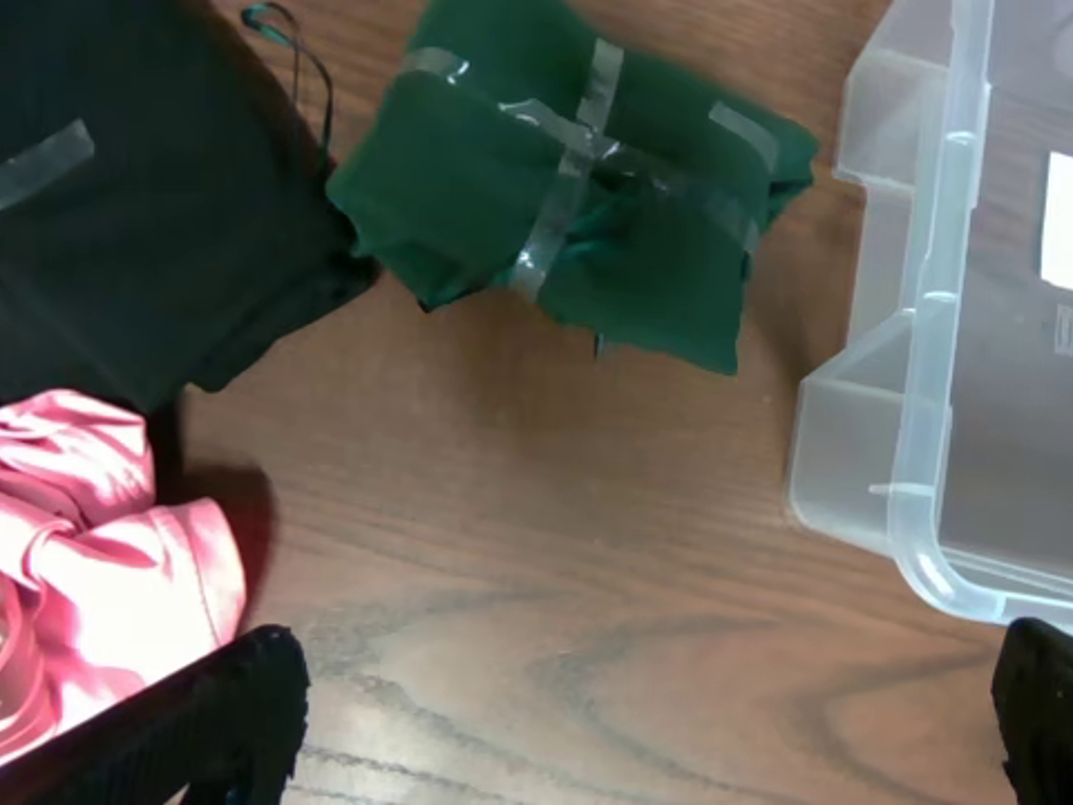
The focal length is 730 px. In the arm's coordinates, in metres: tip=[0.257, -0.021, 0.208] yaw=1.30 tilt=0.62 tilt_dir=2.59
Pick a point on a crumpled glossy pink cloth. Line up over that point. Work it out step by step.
Crumpled glossy pink cloth: at (39, 582)
Spot straight below the gripper: (530, 553)
Error right in the image ~ -0.161 m
Error up in the image ~ -0.007 m
Image right, in the arm's axes = (cos(yaw), sin(yaw)) = (cos(1.30), sin(1.30)) = (0.267, 0.964)
Image up, in the arm's axes = (-sin(yaw), cos(yaw)) = (-0.964, 0.267)
Move = error right * image right + error up * image up = -0.161 * (0.267, 0.964) + (-0.007) * (-0.964, 0.267) = (-0.036, -0.157) m
New position = tip + move = (0.257, -0.021) + (-0.036, -0.157) = (0.221, -0.178) m
Length of the move = sqrt((-0.036)**2 + (-0.157)**2) = 0.161 m
Lined up to begin with (within 0.02 m)? 0.161 >= 0.02, so no
